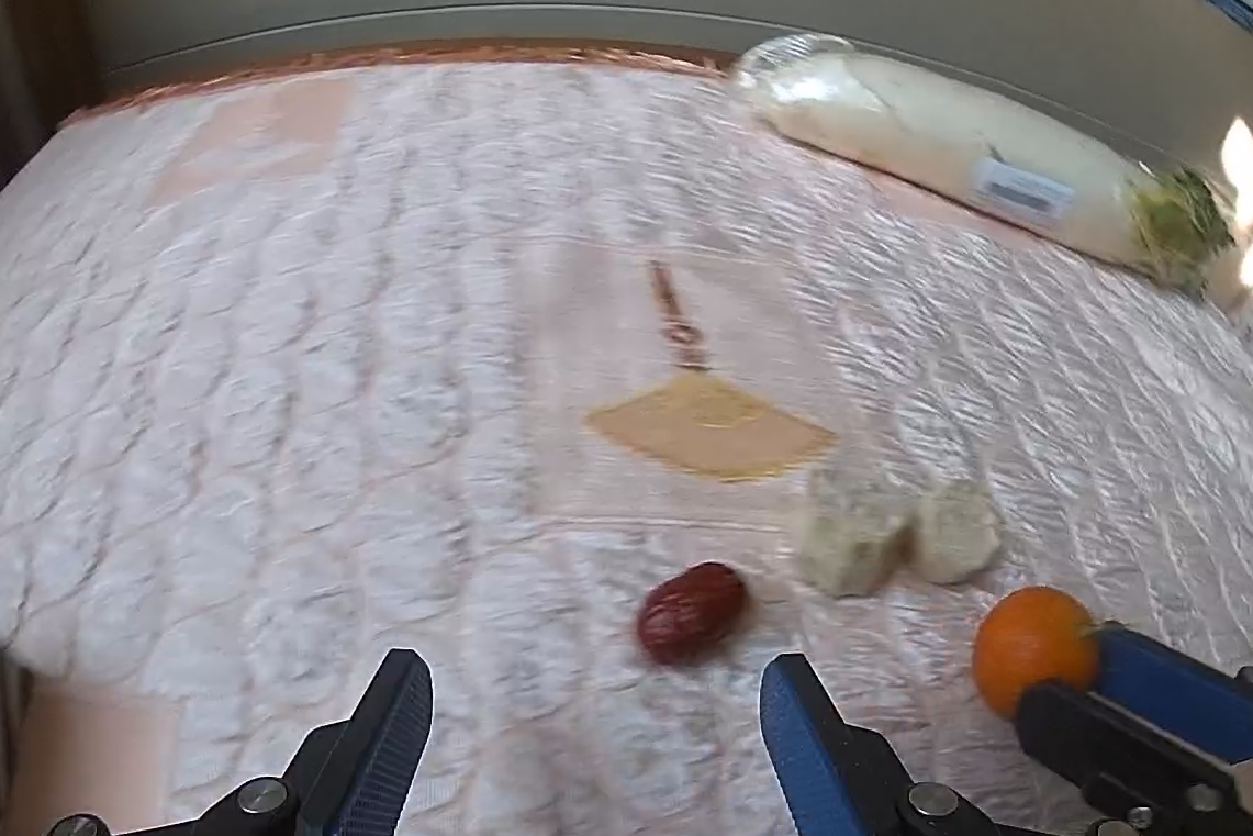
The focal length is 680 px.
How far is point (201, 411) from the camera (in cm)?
18.8
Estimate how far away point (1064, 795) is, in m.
0.139
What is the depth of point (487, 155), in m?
0.289
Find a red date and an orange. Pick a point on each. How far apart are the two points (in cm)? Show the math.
Red date: pixel (693, 613), depth: about 15.1 cm
Orange: pixel (1033, 648), depth: about 12.6 cm
Gap across the image: about 7.6 cm
Depth gap = 15.1 - 12.6 = 2.5 cm
Distance = sqrt(gap across the image^2 + depth gap^2) = sqrt(7.6^2 + 2.5^2) = 8.0 cm
